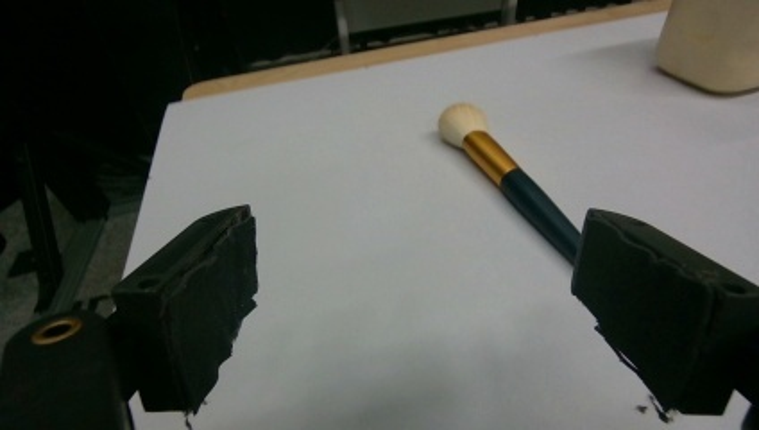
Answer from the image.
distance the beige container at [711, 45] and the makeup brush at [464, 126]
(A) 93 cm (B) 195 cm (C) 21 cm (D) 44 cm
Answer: C
